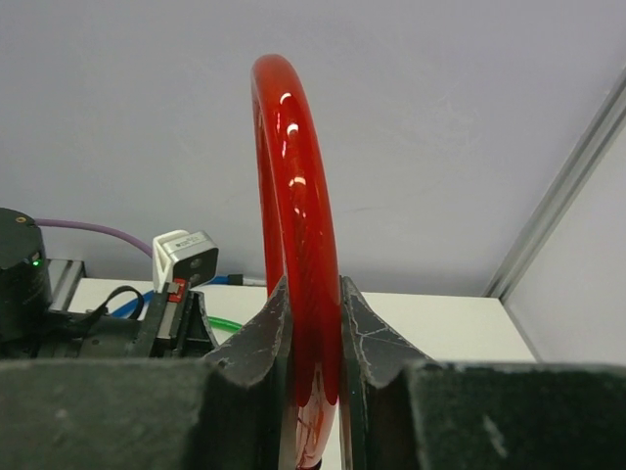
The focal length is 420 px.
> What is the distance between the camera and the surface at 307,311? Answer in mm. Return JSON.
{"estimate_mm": 100}
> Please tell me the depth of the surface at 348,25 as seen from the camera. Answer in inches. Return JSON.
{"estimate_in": 18.9}
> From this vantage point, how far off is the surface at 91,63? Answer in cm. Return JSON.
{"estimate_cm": 47.4}
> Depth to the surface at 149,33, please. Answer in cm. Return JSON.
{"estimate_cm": 46.2}
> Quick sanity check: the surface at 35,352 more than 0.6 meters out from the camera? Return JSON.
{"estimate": false}
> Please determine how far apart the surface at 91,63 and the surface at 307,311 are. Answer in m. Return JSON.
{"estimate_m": 0.494}
